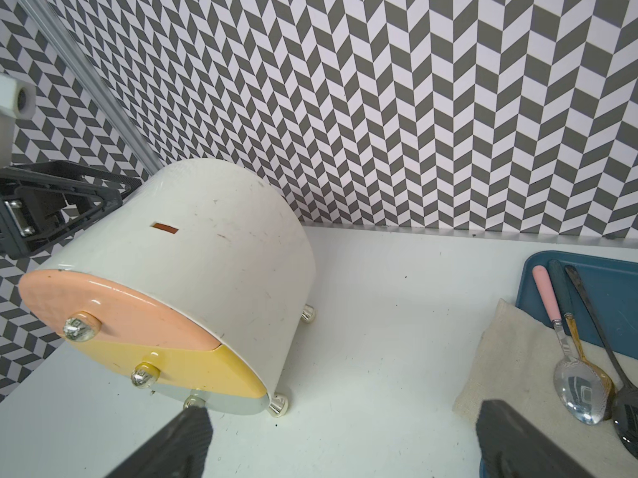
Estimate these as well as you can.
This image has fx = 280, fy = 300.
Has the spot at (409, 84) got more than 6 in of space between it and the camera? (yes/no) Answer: yes
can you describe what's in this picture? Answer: a white rounded cabinet with peach, yellow and pale grey-green drawers sits on the left, with part of a black and white robot arm or gripper beside it. on the right, a few spoons lie on a beige cloth over a blue tray. the backdrop has a black, white and grey geometric pattern, and two dark, blurry gripper fingers show at the bottom.
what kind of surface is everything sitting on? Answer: a plain white tabletop
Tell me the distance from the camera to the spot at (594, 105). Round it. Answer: 12 in
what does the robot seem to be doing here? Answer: maybe putting spoons away in a drawer, but it's not clear
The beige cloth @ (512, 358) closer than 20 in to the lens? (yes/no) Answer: yes
